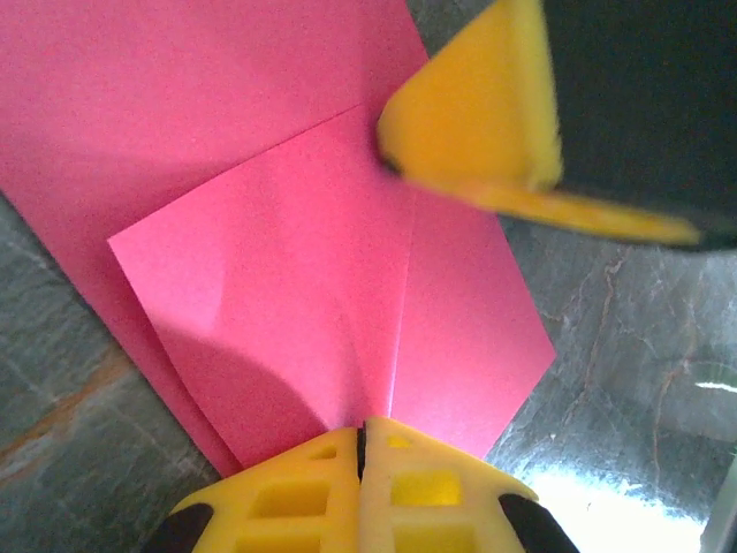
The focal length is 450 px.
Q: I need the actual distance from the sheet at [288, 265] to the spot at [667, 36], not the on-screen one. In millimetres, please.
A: 73 mm
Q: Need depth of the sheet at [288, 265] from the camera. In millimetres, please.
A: 87 mm
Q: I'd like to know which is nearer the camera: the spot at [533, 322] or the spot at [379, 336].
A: The spot at [379, 336]
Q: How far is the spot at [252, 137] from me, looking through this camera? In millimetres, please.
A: 84 mm
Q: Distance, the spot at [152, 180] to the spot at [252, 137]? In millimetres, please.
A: 20 mm
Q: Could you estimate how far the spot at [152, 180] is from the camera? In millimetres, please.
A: 73 mm
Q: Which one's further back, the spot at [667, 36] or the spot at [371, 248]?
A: The spot at [371, 248]
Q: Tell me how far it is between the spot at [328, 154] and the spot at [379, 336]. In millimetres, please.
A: 40 mm
